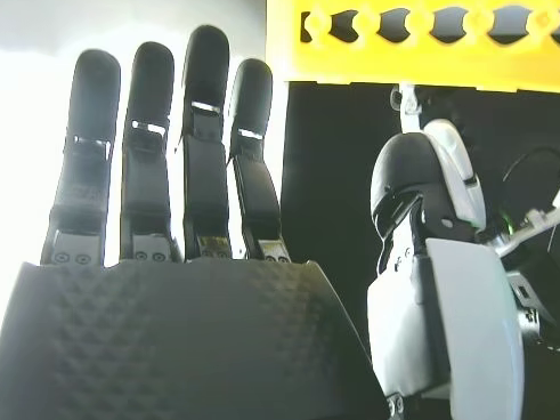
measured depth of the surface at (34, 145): 34 cm
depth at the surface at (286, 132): 61 cm
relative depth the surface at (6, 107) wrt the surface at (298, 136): -31 cm
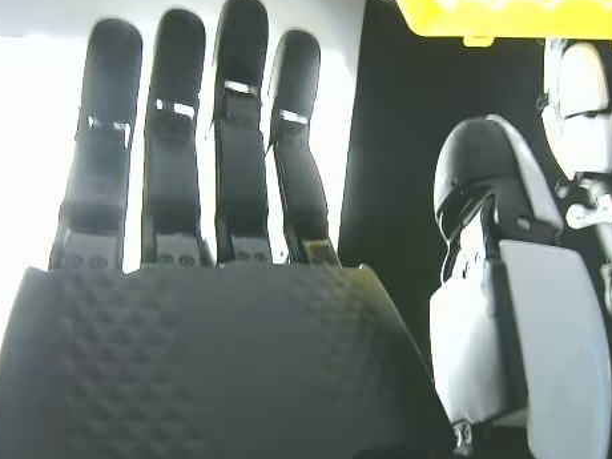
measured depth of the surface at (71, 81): 35 cm
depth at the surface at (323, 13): 53 cm
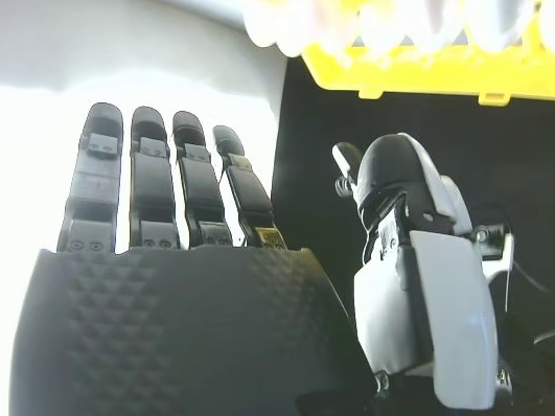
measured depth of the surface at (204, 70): 47 cm
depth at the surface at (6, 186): 31 cm
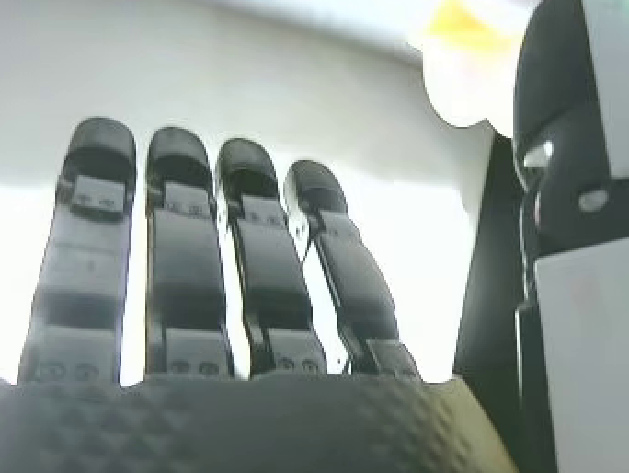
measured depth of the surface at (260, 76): 43 cm
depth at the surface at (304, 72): 44 cm
